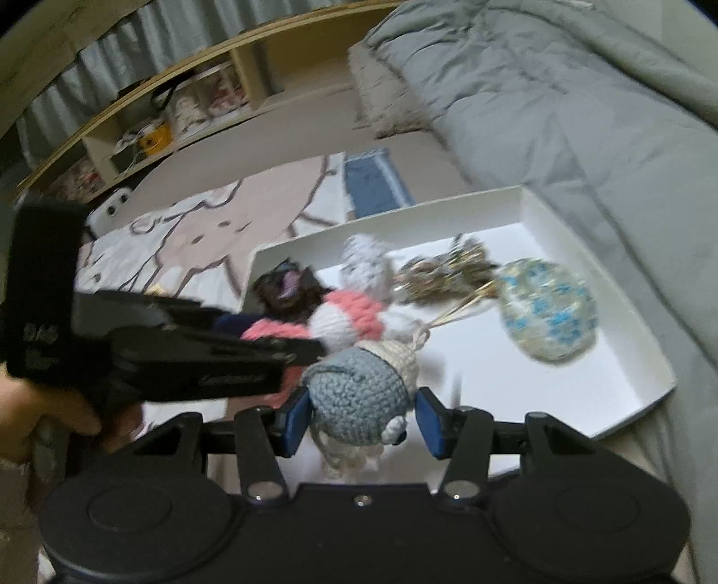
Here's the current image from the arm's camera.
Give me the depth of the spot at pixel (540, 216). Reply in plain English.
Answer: Around 31.0cm.
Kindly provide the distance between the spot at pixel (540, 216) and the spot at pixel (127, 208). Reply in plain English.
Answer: It comes to 99.2cm.
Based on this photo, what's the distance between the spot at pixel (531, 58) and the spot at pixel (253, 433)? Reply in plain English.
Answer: They're about 64.1cm apart.
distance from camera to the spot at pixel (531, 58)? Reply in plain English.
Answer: It's 39.5cm away.
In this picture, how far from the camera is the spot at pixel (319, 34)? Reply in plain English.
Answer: The depth is 92.9cm.
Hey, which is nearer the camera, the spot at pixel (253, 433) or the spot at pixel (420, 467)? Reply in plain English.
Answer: It looks like the spot at pixel (253, 433) is nearer.
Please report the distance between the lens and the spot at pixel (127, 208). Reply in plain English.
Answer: It's about 74.2cm away.
